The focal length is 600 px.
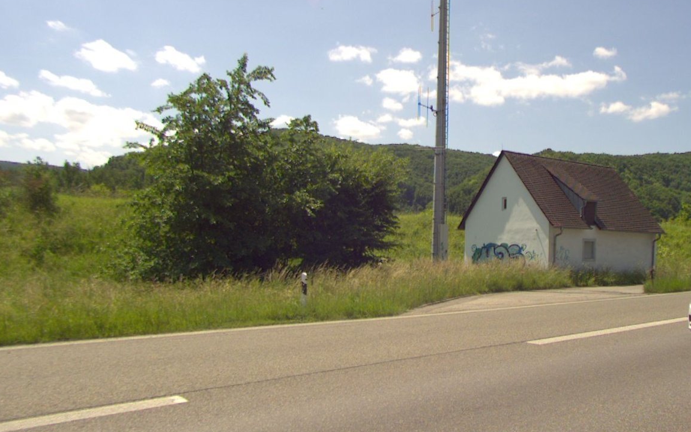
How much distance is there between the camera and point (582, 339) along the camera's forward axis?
951 centimetres

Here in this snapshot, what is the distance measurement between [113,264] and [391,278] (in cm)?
965

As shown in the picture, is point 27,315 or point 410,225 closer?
point 27,315

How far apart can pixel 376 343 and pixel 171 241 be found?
1600 centimetres

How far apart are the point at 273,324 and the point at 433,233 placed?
17.8 meters

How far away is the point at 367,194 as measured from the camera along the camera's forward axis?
27.9 m

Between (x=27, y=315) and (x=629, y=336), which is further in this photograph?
(x=27, y=315)

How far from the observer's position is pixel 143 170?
23248 millimetres

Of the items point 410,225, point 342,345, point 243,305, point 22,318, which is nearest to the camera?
point 342,345

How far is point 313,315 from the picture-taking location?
13.5 meters

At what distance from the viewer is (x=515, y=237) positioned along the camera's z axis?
3260 centimetres

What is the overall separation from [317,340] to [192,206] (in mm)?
12200

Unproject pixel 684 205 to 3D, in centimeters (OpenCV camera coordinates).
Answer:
(3449, -107, 5824)

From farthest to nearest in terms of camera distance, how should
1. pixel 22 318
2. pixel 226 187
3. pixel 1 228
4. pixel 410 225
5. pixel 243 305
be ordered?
pixel 410 225
pixel 1 228
pixel 226 187
pixel 243 305
pixel 22 318

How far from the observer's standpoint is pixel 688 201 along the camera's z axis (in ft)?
189

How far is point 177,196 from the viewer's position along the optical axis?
2274 centimetres

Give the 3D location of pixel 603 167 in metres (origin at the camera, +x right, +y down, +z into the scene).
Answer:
(16.73, -3.03, 37.55)

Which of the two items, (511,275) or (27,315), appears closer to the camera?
(27,315)

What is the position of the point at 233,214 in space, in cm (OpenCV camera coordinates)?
(-411, -3, 2263)

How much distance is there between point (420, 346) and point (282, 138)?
54.6ft

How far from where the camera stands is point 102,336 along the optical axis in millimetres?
10769

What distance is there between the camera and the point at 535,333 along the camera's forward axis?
10.3 m

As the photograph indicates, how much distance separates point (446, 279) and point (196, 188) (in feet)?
30.1
